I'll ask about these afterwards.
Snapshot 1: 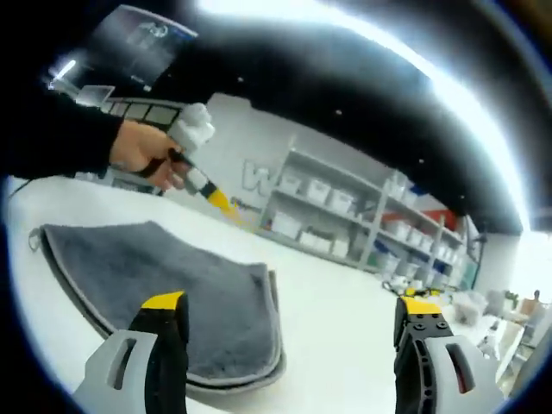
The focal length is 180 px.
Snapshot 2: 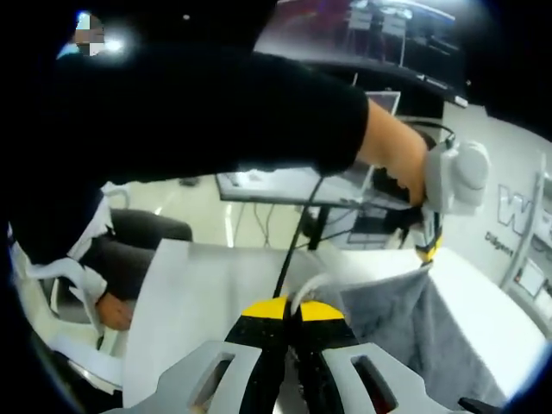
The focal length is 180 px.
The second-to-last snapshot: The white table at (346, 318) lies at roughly 0.3 metres from the camera.
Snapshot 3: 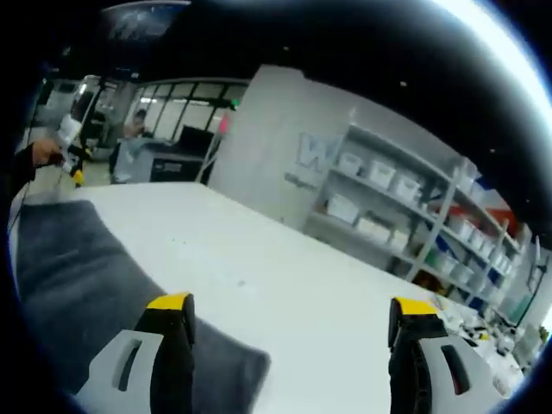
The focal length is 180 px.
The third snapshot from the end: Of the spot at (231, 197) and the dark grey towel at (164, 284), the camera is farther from the spot at (231, 197).
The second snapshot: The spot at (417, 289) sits 0.2 metres from the camera.
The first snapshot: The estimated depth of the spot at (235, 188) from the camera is 2.7 metres.
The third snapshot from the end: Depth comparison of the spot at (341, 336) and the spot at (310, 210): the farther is the spot at (310, 210).
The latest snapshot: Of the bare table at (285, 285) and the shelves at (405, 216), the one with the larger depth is the shelves.
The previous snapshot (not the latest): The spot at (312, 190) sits 0.3 metres from the camera.
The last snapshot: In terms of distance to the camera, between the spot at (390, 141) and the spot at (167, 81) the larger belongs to the spot at (167, 81).
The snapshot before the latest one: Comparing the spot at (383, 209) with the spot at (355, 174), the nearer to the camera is the spot at (355, 174).
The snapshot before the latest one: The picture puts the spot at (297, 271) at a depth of 0.3 metres.
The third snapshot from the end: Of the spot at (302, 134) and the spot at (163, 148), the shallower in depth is the spot at (163, 148).
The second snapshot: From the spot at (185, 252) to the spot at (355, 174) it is 0.3 metres.
